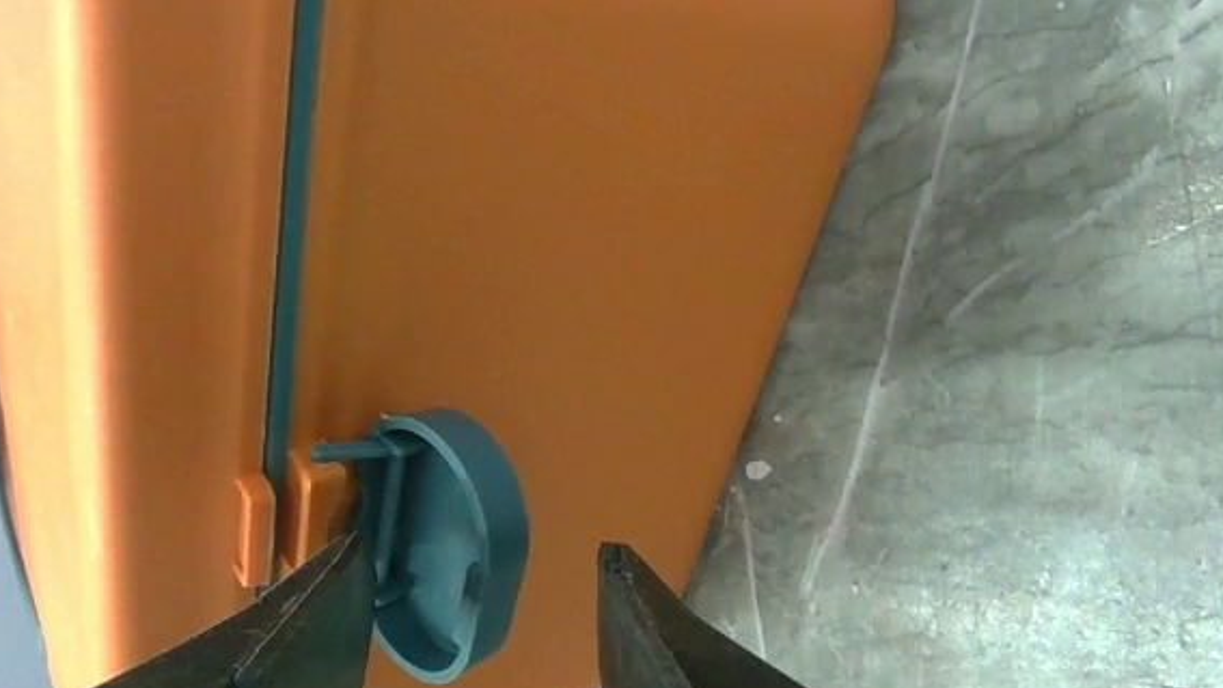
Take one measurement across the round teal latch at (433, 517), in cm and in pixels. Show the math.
Real span ≈ 4.0 cm
Opposite edges: (398, 417), (483, 660)
Apparent span = √((483 - 398)² + (660 - 417)²) = 257 px
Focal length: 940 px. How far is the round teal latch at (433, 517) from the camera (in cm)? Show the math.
Distance = focal length × real span / apparent span = 940 × 4.0 / 257 = 14.6 cm
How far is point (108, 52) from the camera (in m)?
0.111
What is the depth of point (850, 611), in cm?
22.0
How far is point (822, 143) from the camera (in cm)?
19.0
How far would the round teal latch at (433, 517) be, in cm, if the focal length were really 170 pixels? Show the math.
Distance = focal length × real span / apparent span = 170 × 4.0 / 257 = 2.6 cm
